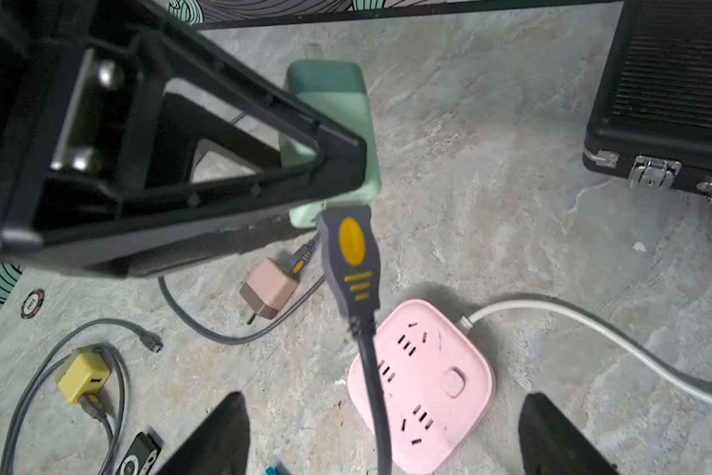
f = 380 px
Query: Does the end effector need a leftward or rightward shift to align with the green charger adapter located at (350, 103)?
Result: Left.
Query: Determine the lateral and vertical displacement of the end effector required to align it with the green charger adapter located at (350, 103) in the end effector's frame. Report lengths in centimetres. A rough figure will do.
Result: Left: 1 centimetre, up: 6 centimetres.
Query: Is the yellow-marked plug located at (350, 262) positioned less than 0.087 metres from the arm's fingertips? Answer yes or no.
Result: Yes.
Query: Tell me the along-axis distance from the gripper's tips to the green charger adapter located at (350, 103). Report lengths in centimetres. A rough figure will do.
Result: 7 centimetres.
